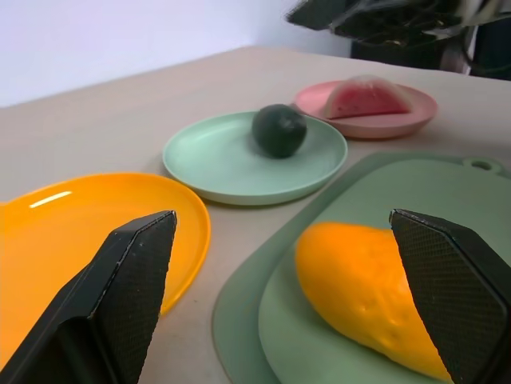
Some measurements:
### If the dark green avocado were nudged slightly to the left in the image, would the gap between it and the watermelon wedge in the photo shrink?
no

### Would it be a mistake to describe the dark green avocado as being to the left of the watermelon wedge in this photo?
no

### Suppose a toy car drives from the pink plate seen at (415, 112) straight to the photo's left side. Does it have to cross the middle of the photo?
yes

